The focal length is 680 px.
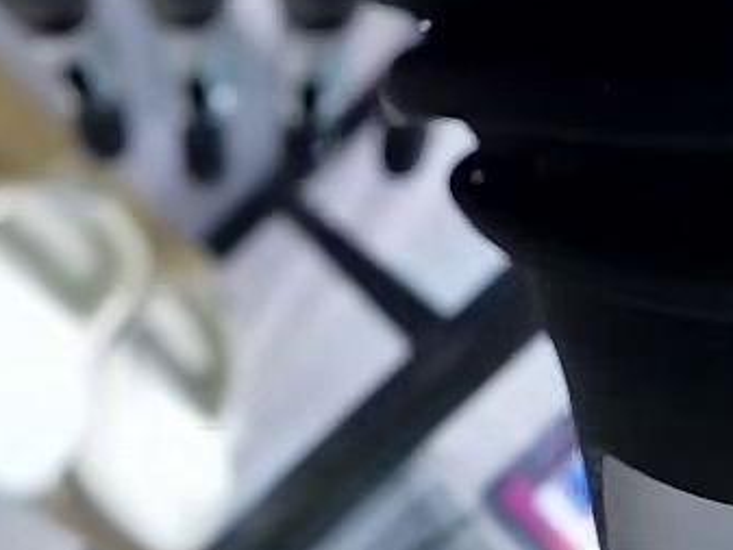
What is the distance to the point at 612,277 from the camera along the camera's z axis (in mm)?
72

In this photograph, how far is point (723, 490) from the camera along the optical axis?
0.087 metres

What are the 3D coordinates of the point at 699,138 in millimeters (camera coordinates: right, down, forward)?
(28, -12, 62)

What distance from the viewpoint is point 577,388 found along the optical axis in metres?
0.095

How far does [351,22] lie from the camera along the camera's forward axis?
0.453ft

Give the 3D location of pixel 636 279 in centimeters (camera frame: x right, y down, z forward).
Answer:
(2.6, 0.0, 7.1)

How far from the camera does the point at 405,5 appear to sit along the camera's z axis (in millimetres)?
76

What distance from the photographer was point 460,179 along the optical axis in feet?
0.280

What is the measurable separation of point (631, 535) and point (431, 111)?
0.067 meters

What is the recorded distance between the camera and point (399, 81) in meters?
0.077

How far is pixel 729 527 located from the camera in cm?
8.9

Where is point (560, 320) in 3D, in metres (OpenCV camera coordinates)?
(0.024, 0.006, 0.090)

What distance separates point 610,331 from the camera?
0.277 ft
